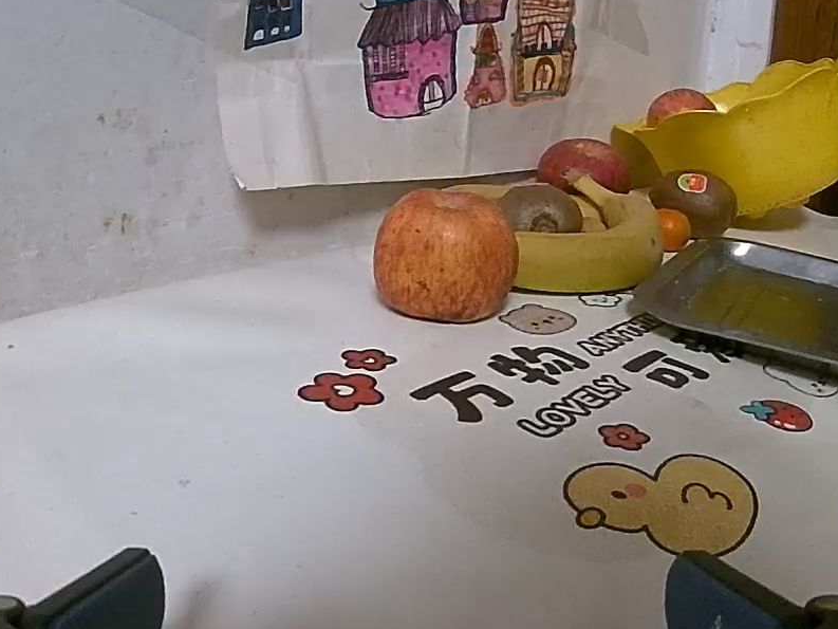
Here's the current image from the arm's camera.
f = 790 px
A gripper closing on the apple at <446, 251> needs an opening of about 67 millimetres.
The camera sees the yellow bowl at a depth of 519 millimetres.
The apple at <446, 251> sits 346 millimetres from the camera.
